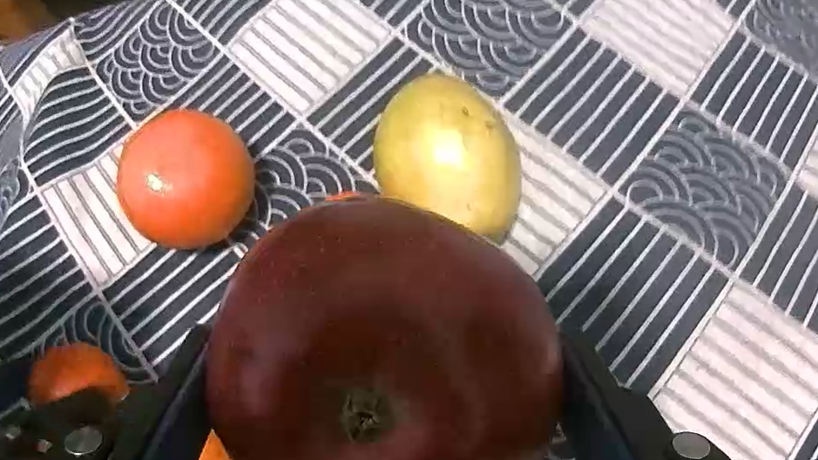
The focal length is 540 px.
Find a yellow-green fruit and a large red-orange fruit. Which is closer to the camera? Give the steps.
Yellow-green fruit: pixel (444, 148), depth ≈ 20.4 cm
Large red-orange fruit: pixel (183, 167), depth ≈ 22.4 cm
Comparison: 20.4 < 22.4
Answer: yellow-green fruit
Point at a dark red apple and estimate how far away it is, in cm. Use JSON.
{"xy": [387, 360], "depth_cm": 7.7}
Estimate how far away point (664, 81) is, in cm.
26.0
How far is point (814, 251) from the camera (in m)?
0.198
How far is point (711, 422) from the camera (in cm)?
18.1
